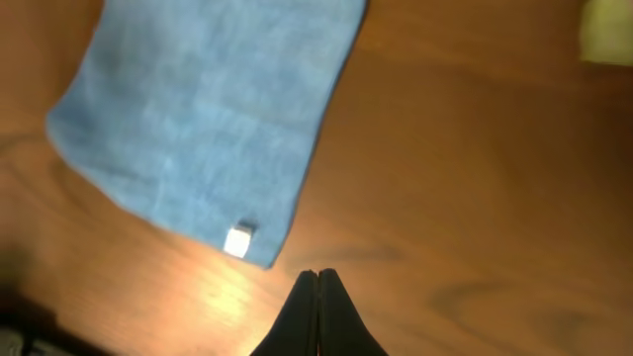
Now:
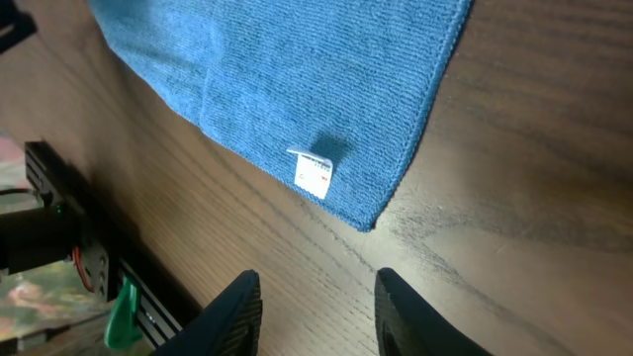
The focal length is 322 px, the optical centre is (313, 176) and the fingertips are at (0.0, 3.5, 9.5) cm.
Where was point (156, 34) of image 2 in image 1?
[115, 157]
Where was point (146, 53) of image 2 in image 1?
[106, 170]
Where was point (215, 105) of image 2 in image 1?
[167, 206]
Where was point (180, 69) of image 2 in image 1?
[135, 182]
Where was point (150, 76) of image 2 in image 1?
[107, 186]
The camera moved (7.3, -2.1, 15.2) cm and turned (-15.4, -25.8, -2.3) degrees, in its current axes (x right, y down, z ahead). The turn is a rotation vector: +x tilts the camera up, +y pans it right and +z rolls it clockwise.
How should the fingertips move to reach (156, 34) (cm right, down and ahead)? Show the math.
Same point in image 1: (115, 157)
Lens distortion: small
Corrected for the turn = (115, 157) rotated by (15.4, 25.8, 2.3) degrees = (278, 70)
Shift in x = 278 - 156 = 122 px
Pixels from centre = 278 - 313 = -35 px
Depth = (focal length · move right - pixels from centre · move ahead) / shift = (322 · 7.3 - (-35) · 15.2) / 122 = (2350.6 - (-532)) / 122 = 2882.6 / 122 = 23.6 cm
Right of the camera ≈ -11.6 cm
Down from the camera ≈ -10.6 cm
Offset = (right, down, depth) - fingertips = (-11.6, -10.6, 23.6) - (0.0, 3.5, 9.5) = (-11.6, -14.1, 14.1) cm
Would closing now pinch that exact spot? no
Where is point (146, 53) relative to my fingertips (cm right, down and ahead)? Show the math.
Same point in image 1: (106, 170)
Lens distortion: small
Corrected for the turn = (106, 170) rotated by (15.4, 25.8, 2.3) degrees = (272, 83)
Shift in x = 272 - 146 = 126 px
Pixels from centre = 272 - 313 = -41 px
Depth = (focal length · move right - pixels from centre · move ahead) / shift = (322 · 7.3 - (-41) · 15.2) / 126 = (2350.6 - (-623.2)) / 126 = 2973.8 / 126 = 23.6 cm
Right of the camera ≈ -12.4 cm
Down from the camera ≈ -9.1 cm
Offset = (right, down, depth) - fingertips = (-12.4, -9.1, 23.6) - (0.0, 3.5, 9.5) = (-12.4, -12.6, 14.1) cm
Would closing now pinch that exact spot? no
